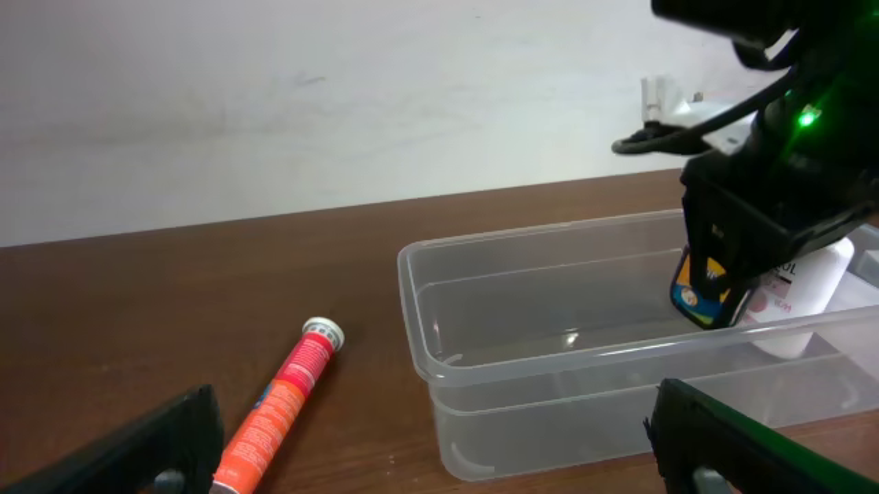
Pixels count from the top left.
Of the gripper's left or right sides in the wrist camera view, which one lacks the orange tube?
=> right
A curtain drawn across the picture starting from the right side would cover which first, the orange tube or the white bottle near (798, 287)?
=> the white bottle
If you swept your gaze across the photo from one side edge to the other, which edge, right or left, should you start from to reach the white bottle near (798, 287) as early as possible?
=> right
